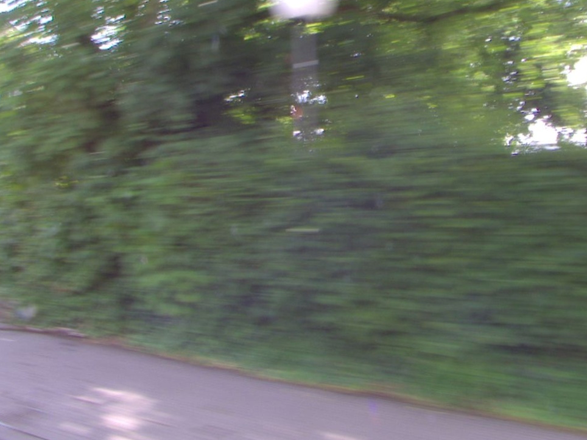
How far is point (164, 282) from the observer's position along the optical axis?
6592 millimetres

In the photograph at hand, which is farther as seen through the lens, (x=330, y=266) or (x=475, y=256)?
(x=330, y=266)

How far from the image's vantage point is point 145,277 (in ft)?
22.7

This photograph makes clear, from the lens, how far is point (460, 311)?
472 cm

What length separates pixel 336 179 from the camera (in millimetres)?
4945

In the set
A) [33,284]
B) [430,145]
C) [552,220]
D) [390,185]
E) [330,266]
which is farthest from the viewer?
[33,284]

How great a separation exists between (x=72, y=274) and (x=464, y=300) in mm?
5007

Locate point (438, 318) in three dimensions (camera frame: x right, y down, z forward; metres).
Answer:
(1.17, 0.77, 4.77)

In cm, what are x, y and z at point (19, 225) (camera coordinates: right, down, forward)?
(-394, 8, 888)

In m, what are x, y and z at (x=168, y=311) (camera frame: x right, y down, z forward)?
(-1.33, 0.94, 6.45)

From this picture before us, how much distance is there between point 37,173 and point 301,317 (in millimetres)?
4839

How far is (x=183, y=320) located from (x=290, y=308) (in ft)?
5.04

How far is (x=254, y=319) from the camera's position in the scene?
20.2ft

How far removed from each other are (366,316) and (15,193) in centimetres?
629

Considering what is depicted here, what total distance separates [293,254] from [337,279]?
0.52 m

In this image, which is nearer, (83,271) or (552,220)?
(552,220)

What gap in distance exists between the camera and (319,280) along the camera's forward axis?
17.7ft

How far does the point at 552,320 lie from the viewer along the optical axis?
4.22 metres

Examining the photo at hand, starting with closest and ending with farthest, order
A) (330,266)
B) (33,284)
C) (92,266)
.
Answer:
(330,266), (92,266), (33,284)

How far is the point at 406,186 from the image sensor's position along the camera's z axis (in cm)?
476

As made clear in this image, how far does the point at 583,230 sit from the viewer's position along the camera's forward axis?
418 cm

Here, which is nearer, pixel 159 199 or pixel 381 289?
pixel 381 289

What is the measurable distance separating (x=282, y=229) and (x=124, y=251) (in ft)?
6.98
